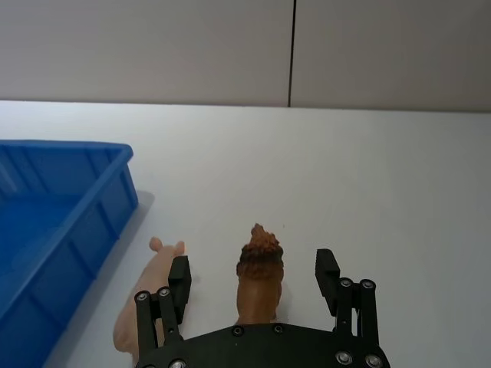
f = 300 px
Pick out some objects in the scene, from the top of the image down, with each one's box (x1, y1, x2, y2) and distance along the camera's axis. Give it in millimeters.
blue plastic bin: [0, 140, 138, 368]; 354 mm
pink toy pig: [113, 238, 185, 366]; 222 mm

